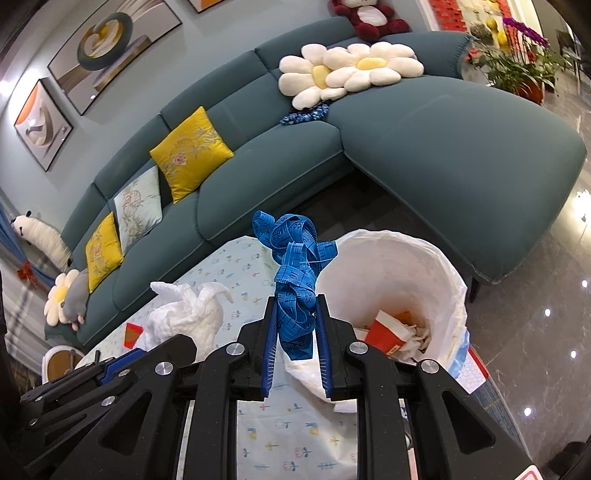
- what is distance of the spot at pixel [446, 368] to the camera
Report lengths in cm.
= 18.7
- Estimate, in the real 3D scene, the distance from the spot at pixel [365, 155] to the spot at pixel [446, 220]. Report lengths in cm.
= 37.2
- Tell me: the spot at pixel [112, 183] or the spot at pixel [306, 111], which is nearer the camera?
= spot at pixel [306, 111]
- For the log: distance between the spot at pixel [466, 116] and the spot at pixel [112, 183], in cm?
= 193.7
- From the camera's point of view, which is nearer: the spot at pixel [365, 155] or the spot at pixel [446, 220]?
= spot at pixel [446, 220]
- Give the depth of the spot at pixel [139, 181] relative to the camera. Report lengths in cm.
= 116.3
- how about the spot at pixel [466, 116], is it farther than 100 cm from the camera
(Y/N)
= N
